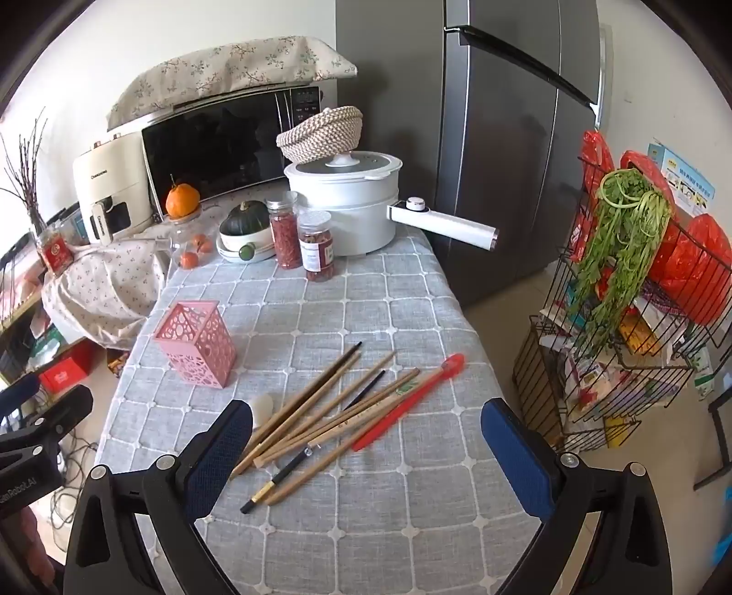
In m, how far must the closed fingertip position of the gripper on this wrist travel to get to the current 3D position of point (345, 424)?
0.191

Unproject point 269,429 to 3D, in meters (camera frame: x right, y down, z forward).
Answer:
(-0.115, 0.125, 0.300)

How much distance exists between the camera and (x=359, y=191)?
45.0 centimetres

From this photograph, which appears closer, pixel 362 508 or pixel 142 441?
pixel 362 508

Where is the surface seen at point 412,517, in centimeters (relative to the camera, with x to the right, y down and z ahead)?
(4.4, 19.4, 22.8)

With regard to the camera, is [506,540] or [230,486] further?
[230,486]

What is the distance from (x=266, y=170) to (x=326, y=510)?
0.717 m

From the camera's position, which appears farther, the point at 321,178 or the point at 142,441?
the point at 321,178

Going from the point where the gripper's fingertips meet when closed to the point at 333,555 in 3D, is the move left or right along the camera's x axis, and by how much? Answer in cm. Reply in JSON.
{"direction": "left", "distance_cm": 3.4}

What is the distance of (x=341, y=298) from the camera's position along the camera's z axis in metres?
0.473

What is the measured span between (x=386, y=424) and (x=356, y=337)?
14.7cm

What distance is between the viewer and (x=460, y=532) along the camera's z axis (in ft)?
0.689

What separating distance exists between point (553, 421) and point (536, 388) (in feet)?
0.354

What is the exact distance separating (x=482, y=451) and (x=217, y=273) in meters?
0.573

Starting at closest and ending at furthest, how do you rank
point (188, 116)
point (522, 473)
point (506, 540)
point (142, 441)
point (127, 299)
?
point (522, 473) → point (506, 540) → point (142, 441) → point (188, 116) → point (127, 299)

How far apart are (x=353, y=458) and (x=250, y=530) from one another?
0.468ft

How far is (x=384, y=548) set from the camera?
0.205 metres

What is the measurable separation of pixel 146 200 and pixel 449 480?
894 mm

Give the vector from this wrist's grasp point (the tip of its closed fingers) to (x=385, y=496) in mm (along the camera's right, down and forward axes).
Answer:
(17, 141, 118)

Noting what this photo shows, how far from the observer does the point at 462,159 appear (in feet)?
1.621

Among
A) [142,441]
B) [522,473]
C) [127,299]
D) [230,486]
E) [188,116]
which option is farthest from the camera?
[127,299]

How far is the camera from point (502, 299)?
932 millimetres

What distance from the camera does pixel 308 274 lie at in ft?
1.651

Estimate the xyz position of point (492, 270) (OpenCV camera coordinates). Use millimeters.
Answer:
(394, -164, 823)

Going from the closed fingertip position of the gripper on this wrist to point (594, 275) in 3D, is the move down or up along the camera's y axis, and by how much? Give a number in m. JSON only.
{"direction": "up", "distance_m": 0.096}

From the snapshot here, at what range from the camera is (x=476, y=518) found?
219 mm

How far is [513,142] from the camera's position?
0.524 m
